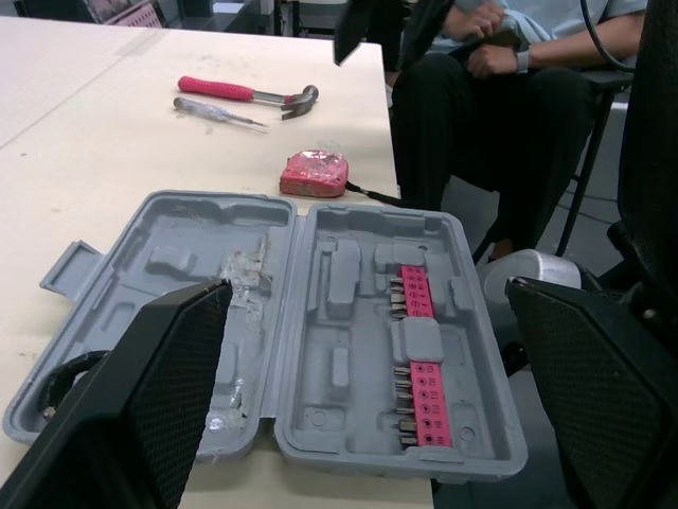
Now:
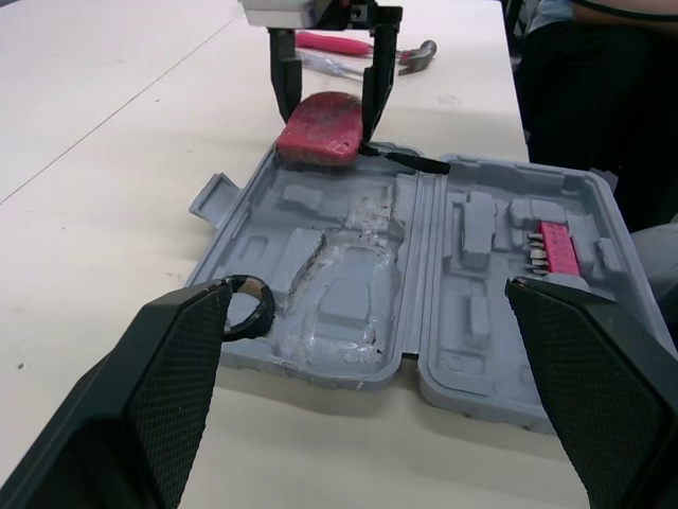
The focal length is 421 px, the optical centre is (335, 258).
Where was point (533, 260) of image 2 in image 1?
[393, 304]
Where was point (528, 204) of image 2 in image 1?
[390, 248]
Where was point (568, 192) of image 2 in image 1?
[430, 232]
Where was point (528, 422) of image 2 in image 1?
[379, 472]
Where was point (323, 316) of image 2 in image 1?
hidden
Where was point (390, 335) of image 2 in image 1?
[254, 398]
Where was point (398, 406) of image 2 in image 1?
[262, 471]
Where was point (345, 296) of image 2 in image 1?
hidden
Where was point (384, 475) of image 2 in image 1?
out of view
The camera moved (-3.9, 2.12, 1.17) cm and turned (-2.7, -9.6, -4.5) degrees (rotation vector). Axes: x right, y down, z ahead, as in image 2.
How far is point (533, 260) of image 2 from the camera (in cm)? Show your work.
Match in image 1: (393, 304)
Lens distortion: small
Without the rotation = (393, 304) rotated by (2.7, 9.6, 4.5) degrees = (464, 293)
Shift in x = 464 - 533 = -69 px
Pixels from centre = 464 - 335 = 129 px
Depth = (focal length * move right - pixels from centre * move ahead) / shift = (421 * (-3.9) - 129 * 1.17) / (-69) = (-1641.9 - 150.93) / (-69) = -1792.83 / (-69) = 26.0 cm
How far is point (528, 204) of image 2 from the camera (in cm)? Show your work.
Match in image 1: (390, 248)
Lens distortion: small
Without the rotation = (390, 248) rotated by (2.7, 9.6, 4.5) degrees = (466, 235)
Shift in x = 466 - 528 = -62 px
Pixels from centre = 466 - 335 = 131 px
Depth = (focal length * move right - pixels from centre * move ahead) / shift = (421 * (-3.9) - 131 * 1.17) / (-62) = (-1641.9 - 153.27) / (-62) = -1795.17 / (-62) = 29.0 cm
